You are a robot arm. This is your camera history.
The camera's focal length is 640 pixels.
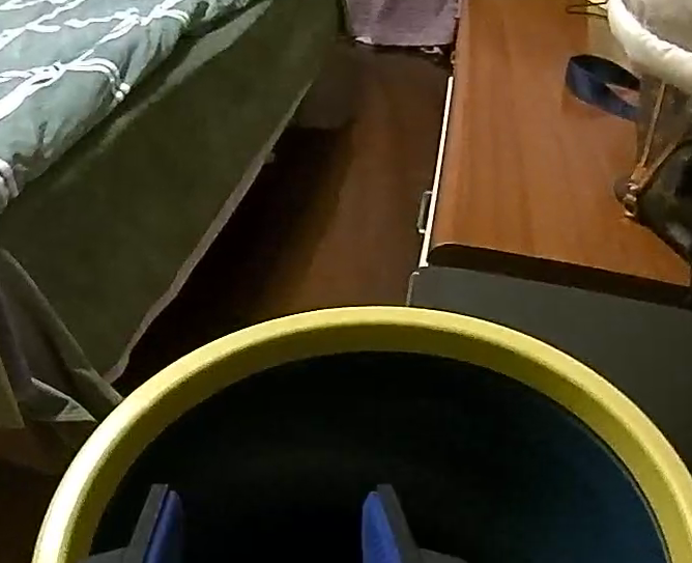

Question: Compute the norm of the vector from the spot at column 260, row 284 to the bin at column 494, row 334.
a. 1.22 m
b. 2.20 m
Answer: a

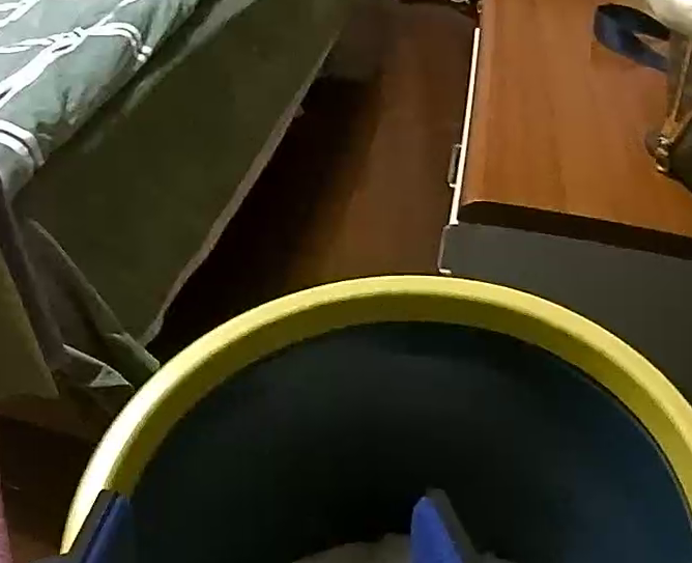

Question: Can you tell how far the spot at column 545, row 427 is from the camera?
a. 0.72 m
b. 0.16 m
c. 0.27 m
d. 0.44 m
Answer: c

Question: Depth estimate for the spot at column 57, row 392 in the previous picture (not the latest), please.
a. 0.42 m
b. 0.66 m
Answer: b

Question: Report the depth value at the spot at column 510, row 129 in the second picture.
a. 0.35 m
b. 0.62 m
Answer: b

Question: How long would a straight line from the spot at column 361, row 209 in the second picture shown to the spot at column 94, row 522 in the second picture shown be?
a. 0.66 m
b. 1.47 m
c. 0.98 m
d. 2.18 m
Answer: b

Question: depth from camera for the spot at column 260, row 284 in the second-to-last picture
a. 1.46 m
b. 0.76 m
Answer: a

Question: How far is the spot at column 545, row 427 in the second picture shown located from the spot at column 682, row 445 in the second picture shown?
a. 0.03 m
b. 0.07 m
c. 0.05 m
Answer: b

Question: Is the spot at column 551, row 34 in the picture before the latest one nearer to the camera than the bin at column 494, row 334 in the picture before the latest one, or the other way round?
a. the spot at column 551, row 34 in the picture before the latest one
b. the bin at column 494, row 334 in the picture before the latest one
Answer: b

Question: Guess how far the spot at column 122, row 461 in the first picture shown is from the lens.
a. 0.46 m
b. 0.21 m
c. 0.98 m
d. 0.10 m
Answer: b

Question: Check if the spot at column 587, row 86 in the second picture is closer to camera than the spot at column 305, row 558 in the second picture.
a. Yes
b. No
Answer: b

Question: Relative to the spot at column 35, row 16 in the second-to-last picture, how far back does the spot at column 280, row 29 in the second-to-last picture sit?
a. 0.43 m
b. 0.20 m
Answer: b

